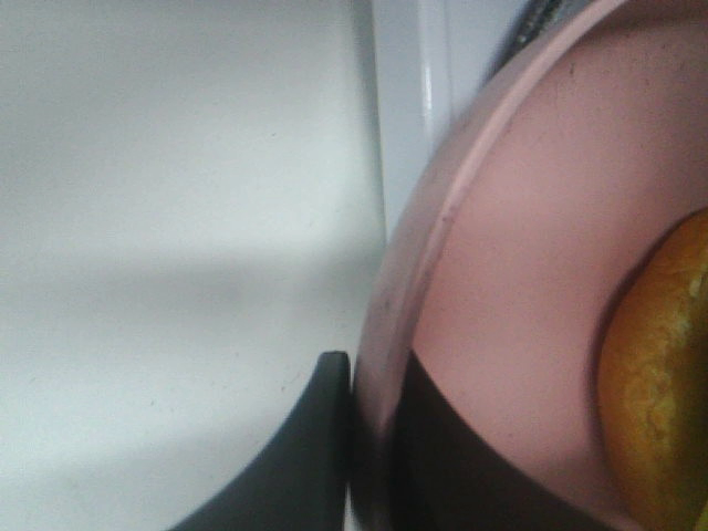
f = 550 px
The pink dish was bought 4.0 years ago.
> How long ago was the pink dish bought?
4.0 years ago
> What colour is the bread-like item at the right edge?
Golden brown
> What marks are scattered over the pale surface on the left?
Small specks
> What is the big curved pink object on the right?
A plate or bowl
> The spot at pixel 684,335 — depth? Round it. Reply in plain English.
Close to 14 centimeters.
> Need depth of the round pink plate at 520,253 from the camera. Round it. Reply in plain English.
Roughly 14 centimeters from the viewpoint.
